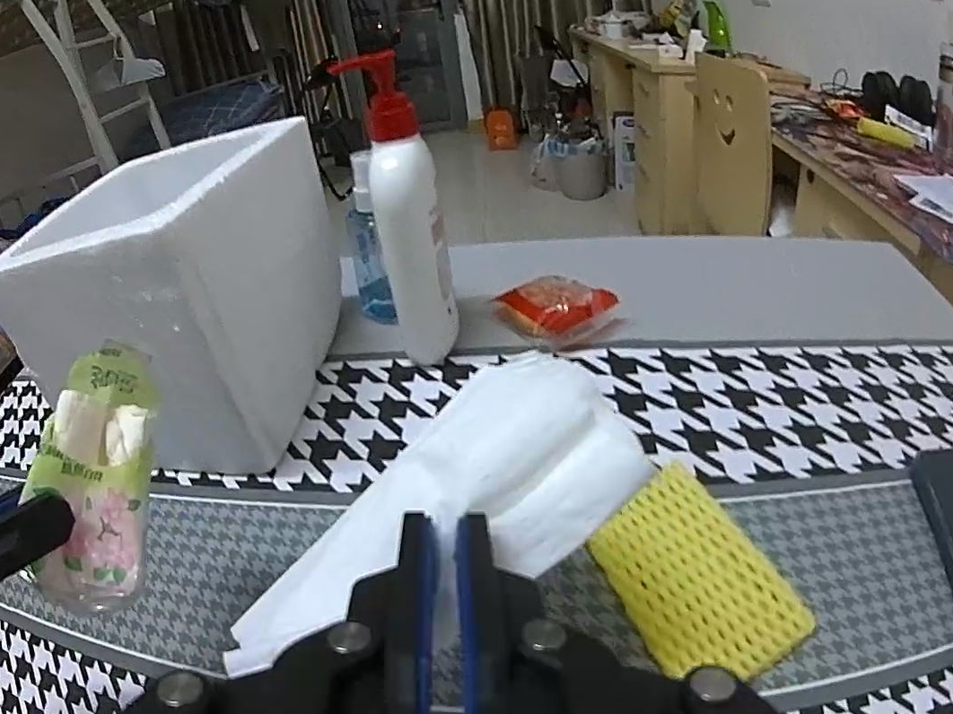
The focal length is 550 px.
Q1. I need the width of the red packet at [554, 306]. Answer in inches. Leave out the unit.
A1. 3.1

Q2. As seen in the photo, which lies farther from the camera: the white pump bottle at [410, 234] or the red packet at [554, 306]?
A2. red packet

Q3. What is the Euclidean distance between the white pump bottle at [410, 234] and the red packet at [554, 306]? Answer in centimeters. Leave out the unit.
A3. 11.1

